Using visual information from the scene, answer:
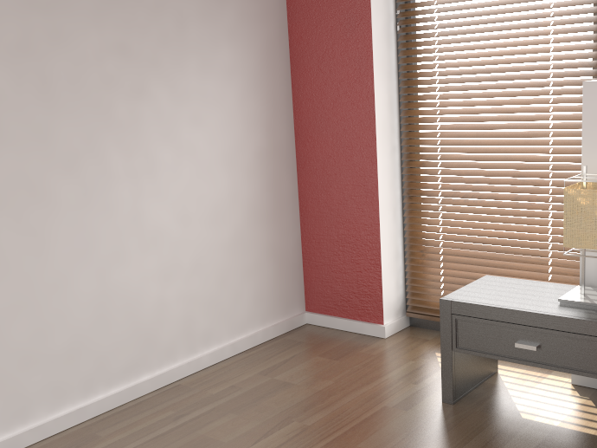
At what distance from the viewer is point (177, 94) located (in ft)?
10.9

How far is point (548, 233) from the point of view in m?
3.35

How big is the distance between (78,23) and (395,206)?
171cm

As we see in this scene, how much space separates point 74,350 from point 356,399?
114cm

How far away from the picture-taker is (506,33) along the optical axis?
334cm

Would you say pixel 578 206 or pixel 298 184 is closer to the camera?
pixel 578 206

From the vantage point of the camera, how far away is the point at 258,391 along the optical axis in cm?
322

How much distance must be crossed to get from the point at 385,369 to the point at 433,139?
43.6 inches

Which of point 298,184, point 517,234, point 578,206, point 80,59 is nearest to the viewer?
point 578,206

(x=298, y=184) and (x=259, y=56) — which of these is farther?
(x=298, y=184)

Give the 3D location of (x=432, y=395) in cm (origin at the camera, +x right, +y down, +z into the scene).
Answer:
(54, 69, 307)

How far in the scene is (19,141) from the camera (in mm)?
2763

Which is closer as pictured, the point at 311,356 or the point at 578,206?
the point at 578,206

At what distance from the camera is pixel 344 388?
319cm

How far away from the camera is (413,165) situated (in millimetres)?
3727

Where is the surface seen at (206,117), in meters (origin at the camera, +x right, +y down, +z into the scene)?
(-0.41, -0.48, 3.46)

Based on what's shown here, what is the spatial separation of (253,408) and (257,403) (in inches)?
2.0

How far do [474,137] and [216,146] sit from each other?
1172 millimetres

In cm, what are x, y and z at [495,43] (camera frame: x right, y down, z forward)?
(86, -78, 337)

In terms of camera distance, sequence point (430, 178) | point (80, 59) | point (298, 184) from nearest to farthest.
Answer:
point (80, 59)
point (430, 178)
point (298, 184)

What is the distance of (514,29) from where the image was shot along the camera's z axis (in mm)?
3284

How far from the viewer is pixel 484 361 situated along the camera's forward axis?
316cm

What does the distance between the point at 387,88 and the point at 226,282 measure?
3.92 ft
